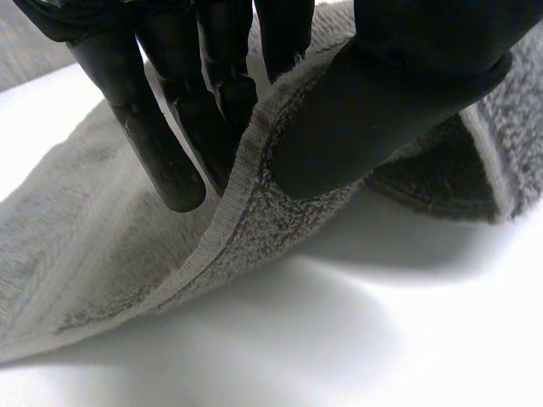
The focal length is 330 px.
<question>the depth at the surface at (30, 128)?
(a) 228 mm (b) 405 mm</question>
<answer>b</answer>
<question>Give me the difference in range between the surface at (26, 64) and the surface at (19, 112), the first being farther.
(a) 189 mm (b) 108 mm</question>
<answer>b</answer>
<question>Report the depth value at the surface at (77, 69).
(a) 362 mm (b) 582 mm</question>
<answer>b</answer>
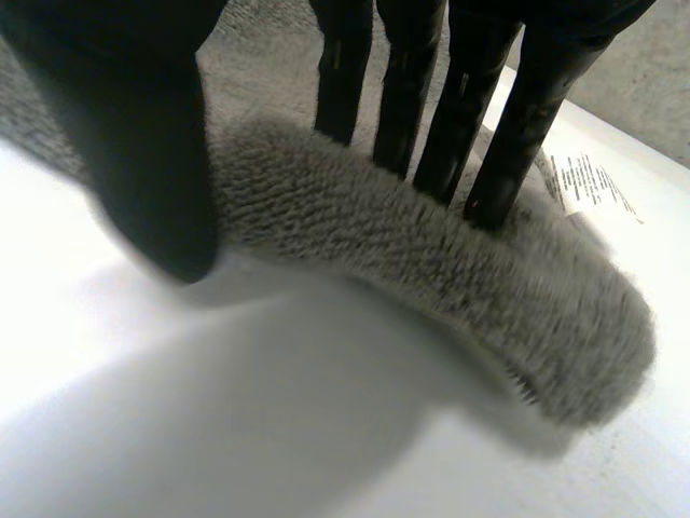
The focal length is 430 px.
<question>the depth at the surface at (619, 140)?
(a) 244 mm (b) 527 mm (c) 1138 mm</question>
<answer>b</answer>
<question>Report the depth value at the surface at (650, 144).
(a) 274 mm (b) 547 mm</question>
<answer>b</answer>
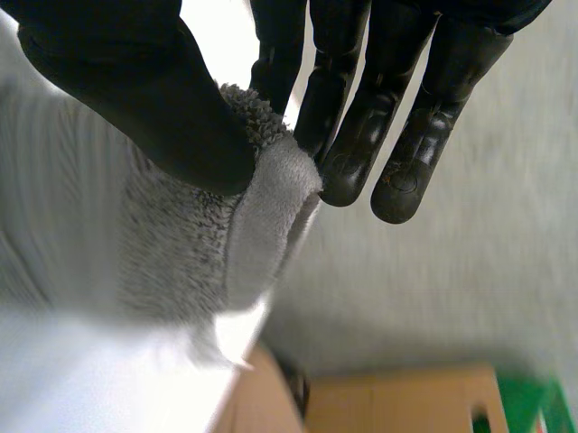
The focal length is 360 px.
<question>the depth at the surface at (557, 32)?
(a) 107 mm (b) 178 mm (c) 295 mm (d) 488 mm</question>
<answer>d</answer>
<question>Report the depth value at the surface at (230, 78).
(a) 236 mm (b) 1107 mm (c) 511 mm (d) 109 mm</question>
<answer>c</answer>
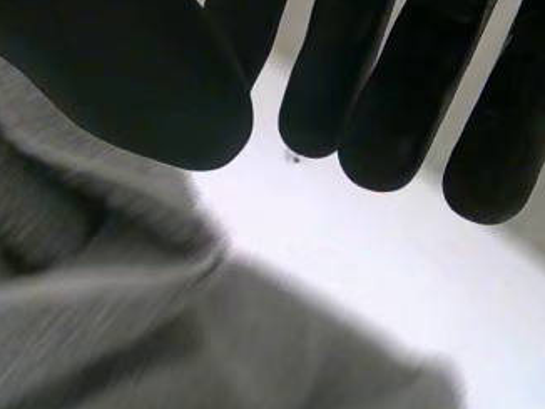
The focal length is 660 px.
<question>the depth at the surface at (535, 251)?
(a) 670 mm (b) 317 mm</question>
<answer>a</answer>
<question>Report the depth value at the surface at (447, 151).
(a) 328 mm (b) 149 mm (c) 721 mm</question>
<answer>c</answer>
